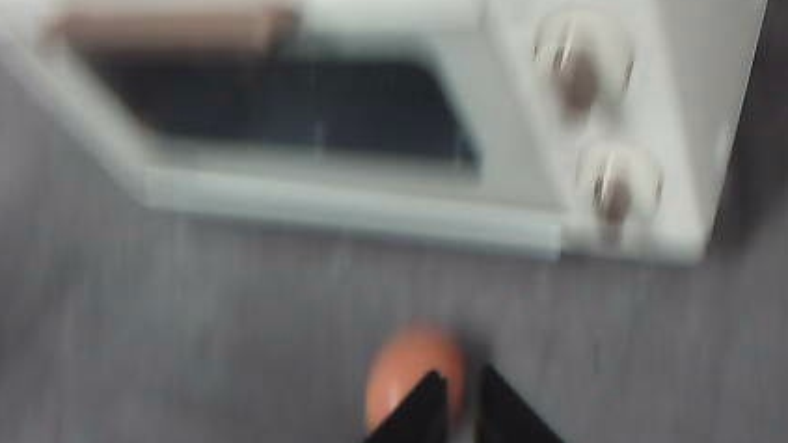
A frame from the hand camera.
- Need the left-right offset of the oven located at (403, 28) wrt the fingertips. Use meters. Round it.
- left 0.02 m
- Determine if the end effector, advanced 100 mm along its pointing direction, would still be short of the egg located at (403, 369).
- yes
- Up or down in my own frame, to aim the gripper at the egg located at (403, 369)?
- down
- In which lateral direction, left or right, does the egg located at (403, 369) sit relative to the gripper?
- left
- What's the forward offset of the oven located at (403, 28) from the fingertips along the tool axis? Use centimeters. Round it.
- 23 cm
